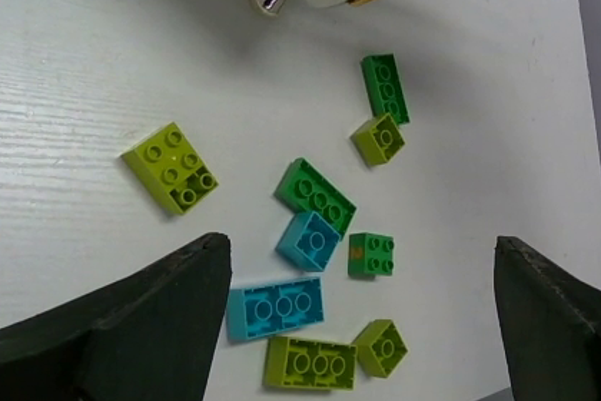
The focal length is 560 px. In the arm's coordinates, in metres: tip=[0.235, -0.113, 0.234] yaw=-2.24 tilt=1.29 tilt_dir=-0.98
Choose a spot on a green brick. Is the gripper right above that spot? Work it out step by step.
Green brick: pixel (166, 163)
Where the gripper would land: (62, 291)
Gap right in the picture ≈ 0.039 m
Gap up in the picture ≈ 0.075 m
Picture right, in the arm's axes = (cos(yaw), sin(yaw)) = (cos(-2.24), sin(-2.24)) = (-0.620, -0.784)
Picture up, in the arm's axes = (-sin(yaw), cos(yaw)) = (0.784, -0.620)
Move = gap right * picture right + gap up * picture up = 0.039 * (-0.620, -0.784) + 0.075 * (0.784, -0.620) = (0.035, -0.077) m
Target = tip + move = (0.235, -0.113) + (0.035, -0.077) = (0.270, -0.190) m
Distance to move = sqrt(0.035^2 + (-0.077)^2) = 0.085 m
Lined up (within 0.02 m)? 0.085 >= 0.02, so no
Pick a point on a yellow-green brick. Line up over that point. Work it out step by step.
Yellow-green brick: pixel (379, 139)
Where the gripper would land: (62, 291)
Gap right in the picture ≈ 0.212 m
Gap up in the picture ≈ 0.135 m
Picture right, in the arm's axes = (cos(yaw), sin(yaw)) = (cos(-2.24), sin(-2.24)) = (-0.620, -0.784)
Picture up, in the arm's axes = (-sin(yaw), cos(yaw)) = (0.784, -0.620)
Move = gap right * picture right + gap up * picture up = 0.212 * (-0.620, -0.784) + 0.135 * (0.784, -0.620) = (-0.026, -0.250) m
Target = tip + move = (0.235, -0.113) + (-0.026, -0.250) = (0.209, -0.363) m
Distance to move = sqrt((-0.026)^2 + (-0.250)^2) = 0.251 m
Lined up before moving (within 0.02 m)? 0.251 >= 0.02, so no
